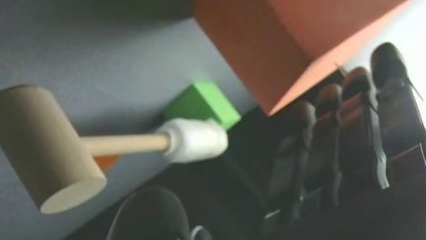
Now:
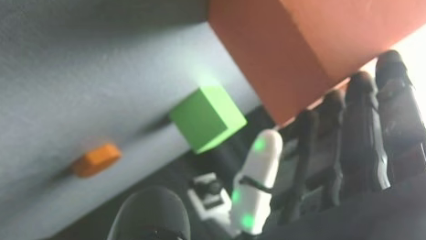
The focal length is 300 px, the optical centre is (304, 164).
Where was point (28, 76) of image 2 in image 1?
[25, 71]
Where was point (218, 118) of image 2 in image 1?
[212, 114]
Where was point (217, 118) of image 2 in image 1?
[211, 114]
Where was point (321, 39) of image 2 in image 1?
[298, 21]
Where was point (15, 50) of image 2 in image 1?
[11, 45]
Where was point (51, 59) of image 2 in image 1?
[46, 53]
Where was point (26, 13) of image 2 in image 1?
[21, 7]
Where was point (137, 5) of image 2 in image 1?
out of view
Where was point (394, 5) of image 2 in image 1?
out of view
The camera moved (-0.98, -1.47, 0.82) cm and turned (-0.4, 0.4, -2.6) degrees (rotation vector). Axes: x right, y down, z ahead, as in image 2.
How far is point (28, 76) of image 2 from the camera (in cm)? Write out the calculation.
Same point in image 1: (25, 71)
Lens distortion: too large to triangulate
Depth ≈ 16.5 cm
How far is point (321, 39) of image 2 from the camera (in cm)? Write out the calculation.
Same point in image 1: (298, 21)
Lens distortion: small
Without the rotation = (298, 21) rotated by (0.4, -0.4, 2.6) degrees = (302, 18)
Parallax in y = 18 - 39 = -21 px
Pixels from centre = 18 - 164 = -146 px
Depth = (focal length × move down - pixels from centre × move ahead) / parallax = (300 × (-1.47) - (-146) × 0.82) / (-21) = (-441 - (-119.72)) / (-21) = -321.28 / (-21) = 15.3 cm
